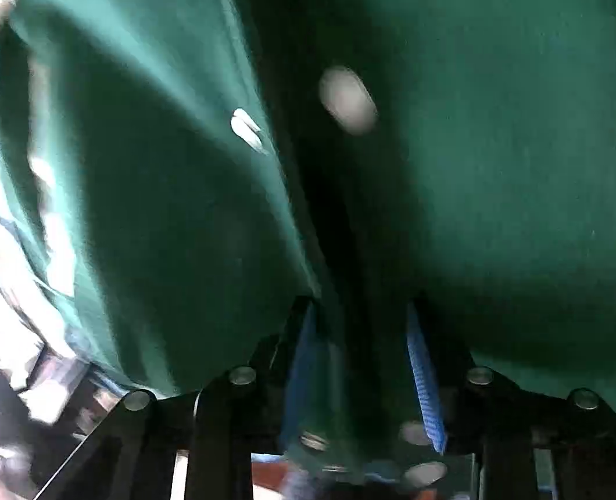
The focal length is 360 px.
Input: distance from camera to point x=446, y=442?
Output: Roughly 6.4 centimetres
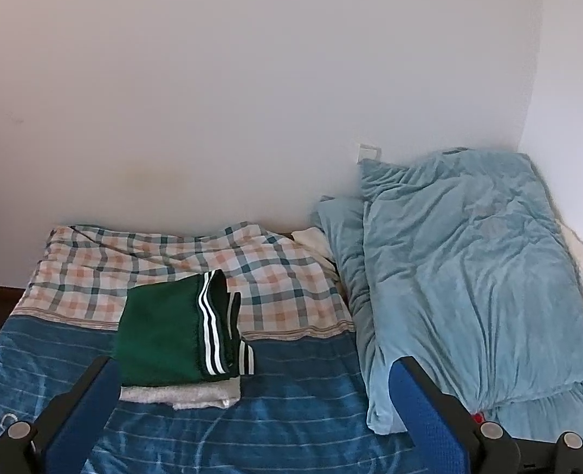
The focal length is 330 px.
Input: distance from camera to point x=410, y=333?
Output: Roughly 75.5 centimetres
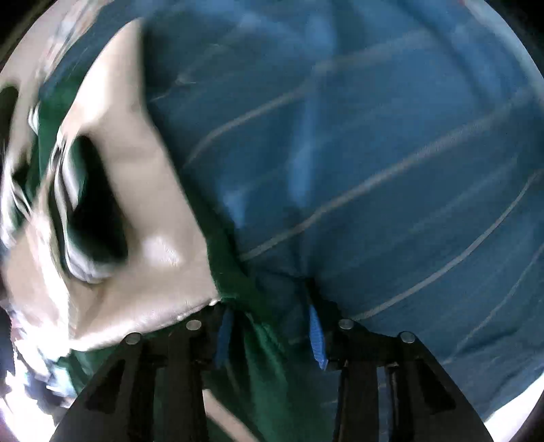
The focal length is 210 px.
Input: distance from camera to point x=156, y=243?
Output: Roughly 10.5 centimetres
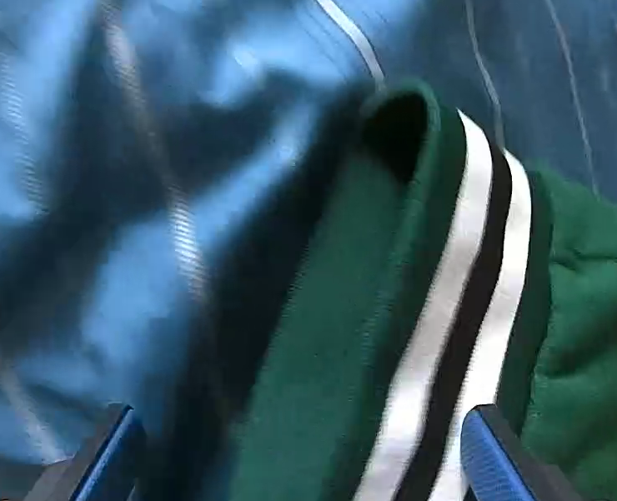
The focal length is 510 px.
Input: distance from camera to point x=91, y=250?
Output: Roughly 13.7 centimetres
